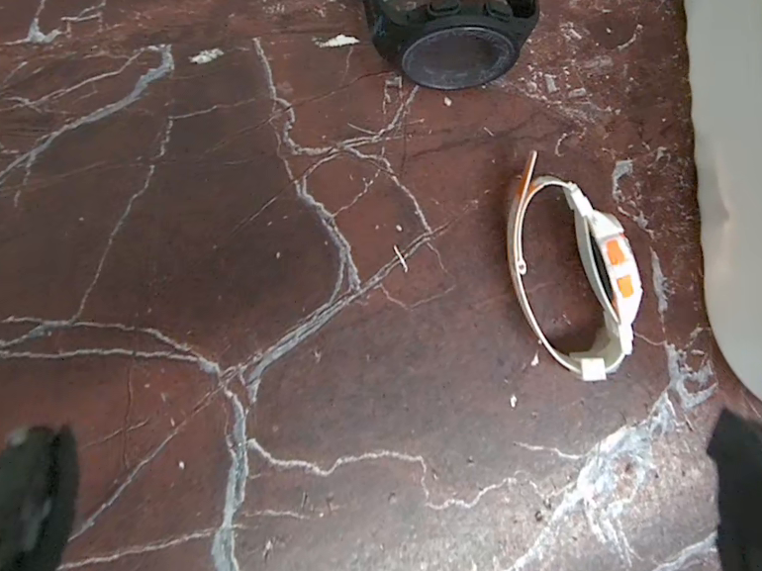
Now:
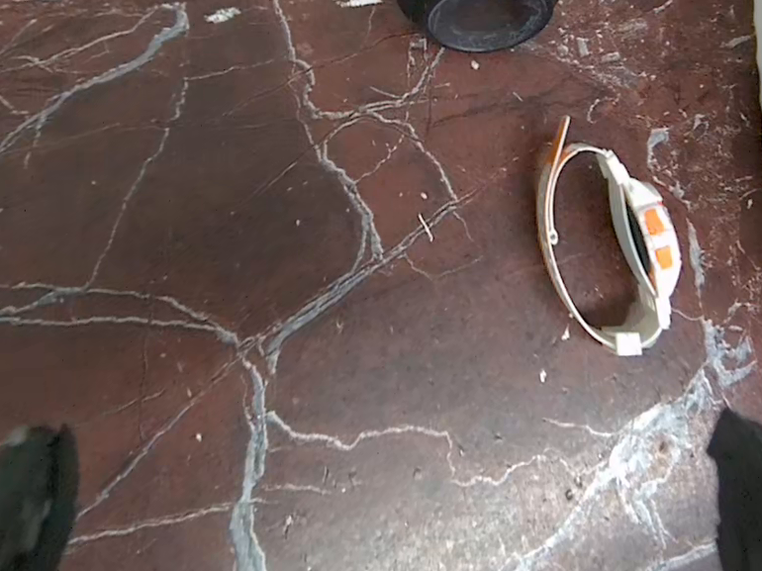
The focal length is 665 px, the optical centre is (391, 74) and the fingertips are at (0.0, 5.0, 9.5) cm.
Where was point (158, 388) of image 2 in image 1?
[143, 418]
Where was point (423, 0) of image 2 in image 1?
[397, 42]
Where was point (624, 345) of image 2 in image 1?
[590, 371]
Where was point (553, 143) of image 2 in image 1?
[522, 177]
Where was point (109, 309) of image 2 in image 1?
[95, 341]
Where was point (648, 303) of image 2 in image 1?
[612, 329]
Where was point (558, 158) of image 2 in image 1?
[526, 192]
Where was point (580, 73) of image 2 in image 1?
[548, 108]
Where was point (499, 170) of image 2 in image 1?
[471, 203]
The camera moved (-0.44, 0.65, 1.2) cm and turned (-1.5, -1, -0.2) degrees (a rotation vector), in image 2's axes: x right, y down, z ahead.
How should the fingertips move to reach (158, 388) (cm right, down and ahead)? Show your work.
In image 1: (143, 418)
Lens distortion: small
Without the rotation = (143, 418) rotated by (1.5, 1, 0.2) degrees = (158, 393)
Shift in y = 393 − 388 = 5 px, too small to triangulate
Depth ≈ 20.3 cm
Right of the camera ≈ -7.1 cm
Down from the camera ≈ 9.0 cm
Offset = (right, down, depth) − fingertips = (-7.1, 9.0, 20.3) − (0.0, 5.0, 9.5) = (-7.1, 4.0, 10.8) cm
Between the fingers? no
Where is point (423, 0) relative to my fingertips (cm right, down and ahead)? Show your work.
In image 1: (397, 42)
Lens distortion: small, but non-square pixels can throw off triangulation
Depth ≈ 21.8 cm
Right of the camera = (x − centre x) × depth ÷ focal length = (423 − 391) × 21.8 ÷ 665 = 1.0 cm
Down from the camera = (y − centre y) × depth ÷ focal length = (0 − 74) × 21.8 ÷ 665 = -2.4 cm
Offset = (right, down, depth) − fingertips = (1.0, -2.4, 21.8) − (0.0, 5.0, 9.5) = (1.0, -7.4, 12.3) cm
Between the fingers? no
